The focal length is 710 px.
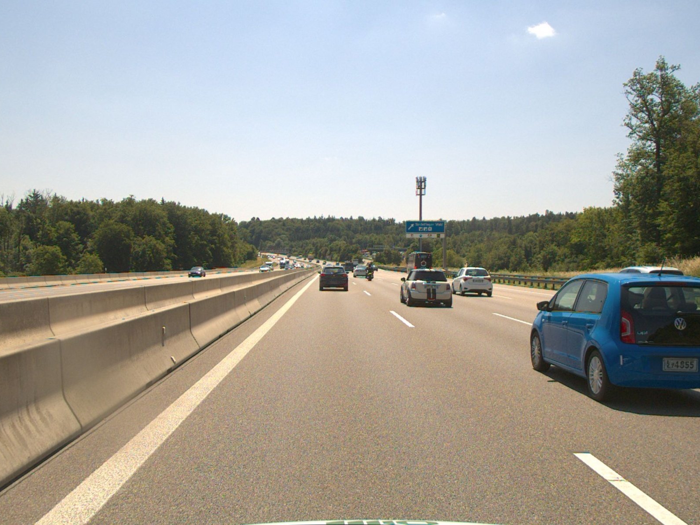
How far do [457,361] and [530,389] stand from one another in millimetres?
2590

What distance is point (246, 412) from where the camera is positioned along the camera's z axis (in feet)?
24.1

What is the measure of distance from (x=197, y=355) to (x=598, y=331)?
6533 mm

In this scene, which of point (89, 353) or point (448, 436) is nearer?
point (448, 436)

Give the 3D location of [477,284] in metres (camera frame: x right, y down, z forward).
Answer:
(6.55, 1.08, 36.45)

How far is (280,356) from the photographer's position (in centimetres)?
1192

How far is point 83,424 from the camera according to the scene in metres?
6.26

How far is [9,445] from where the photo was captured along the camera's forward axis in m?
4.93

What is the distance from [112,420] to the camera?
6950 mm

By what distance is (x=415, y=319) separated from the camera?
2021cm

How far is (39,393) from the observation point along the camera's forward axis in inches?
223

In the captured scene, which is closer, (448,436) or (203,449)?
(203,449)

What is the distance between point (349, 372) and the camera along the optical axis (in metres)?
10.3

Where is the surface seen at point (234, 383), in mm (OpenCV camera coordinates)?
(-1503, 1495, 9203)

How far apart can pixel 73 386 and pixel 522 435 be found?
4.11 metres

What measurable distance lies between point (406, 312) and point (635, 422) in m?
15.9

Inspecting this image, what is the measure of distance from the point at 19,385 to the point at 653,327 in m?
5.82

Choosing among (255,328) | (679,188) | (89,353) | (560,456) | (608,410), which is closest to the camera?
(560,456)

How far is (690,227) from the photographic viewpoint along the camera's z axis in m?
68.2

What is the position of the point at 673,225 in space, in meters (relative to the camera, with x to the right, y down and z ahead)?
(31.15, -3.45, 68.22)

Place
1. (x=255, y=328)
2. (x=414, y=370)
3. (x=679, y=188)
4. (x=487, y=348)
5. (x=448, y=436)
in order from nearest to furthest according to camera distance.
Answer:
(x=448, y=436)
(x=414, y=370)
(x=487, y=348)
(x=255, y=328)
(x=679, y=188)

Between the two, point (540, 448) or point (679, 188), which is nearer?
point (540, 448)

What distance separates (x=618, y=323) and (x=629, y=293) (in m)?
0.35
